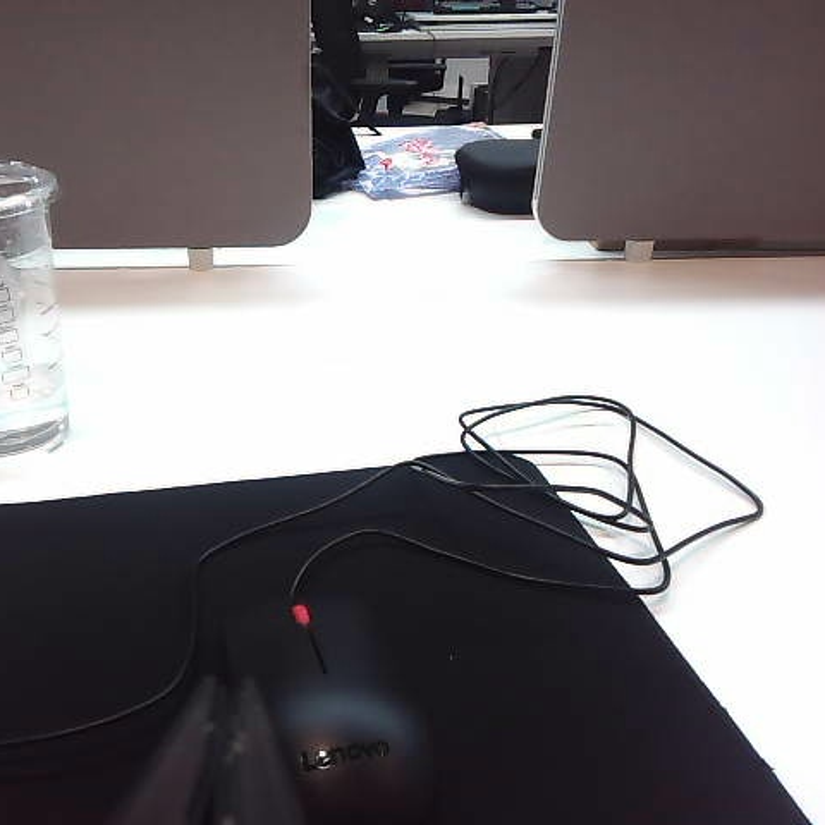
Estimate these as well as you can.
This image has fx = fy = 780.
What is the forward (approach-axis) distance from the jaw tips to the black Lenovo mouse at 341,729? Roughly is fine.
Around 93 millimeters forward.
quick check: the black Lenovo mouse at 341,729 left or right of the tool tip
Going by the photo, right.
